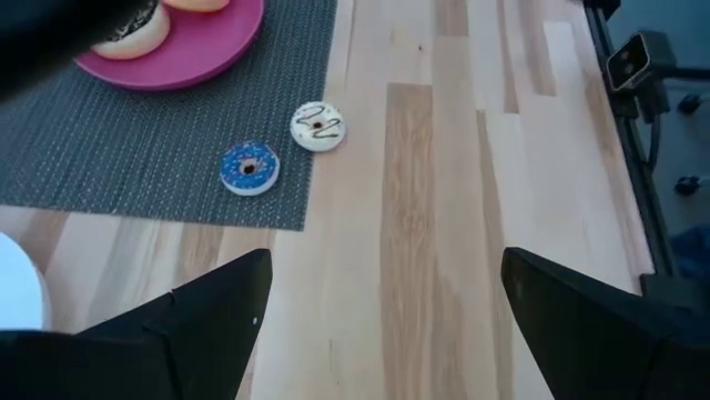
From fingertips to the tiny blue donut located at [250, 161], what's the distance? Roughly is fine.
231 millimeters
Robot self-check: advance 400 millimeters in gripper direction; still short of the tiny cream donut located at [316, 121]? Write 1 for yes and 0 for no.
0
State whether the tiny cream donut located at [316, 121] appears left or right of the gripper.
left
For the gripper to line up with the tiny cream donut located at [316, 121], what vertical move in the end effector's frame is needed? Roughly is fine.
up by 14 millimeters
